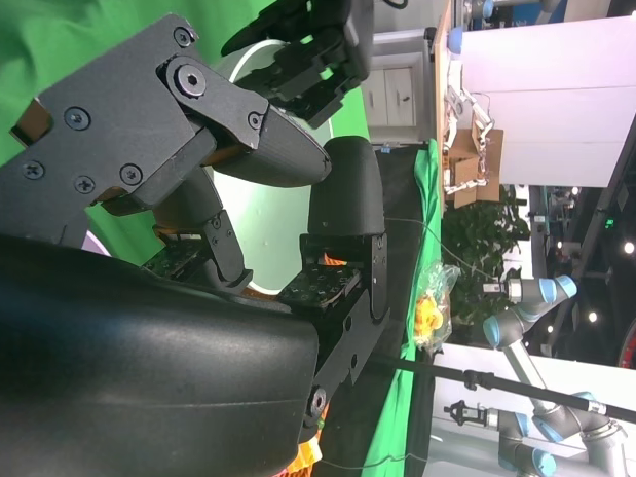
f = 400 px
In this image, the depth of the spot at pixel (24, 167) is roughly 3.2 in.
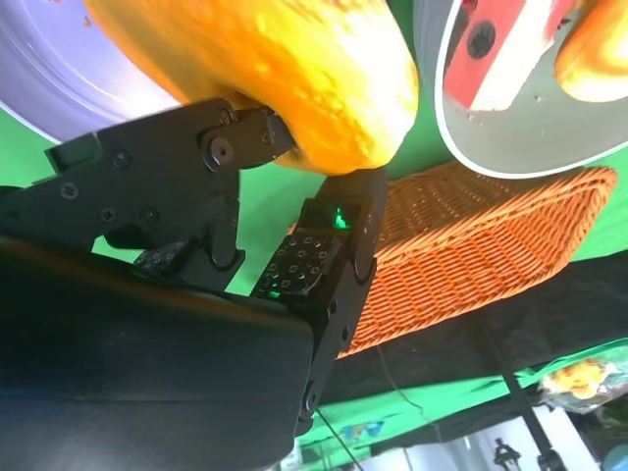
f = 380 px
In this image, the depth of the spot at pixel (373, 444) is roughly 44.0 in.
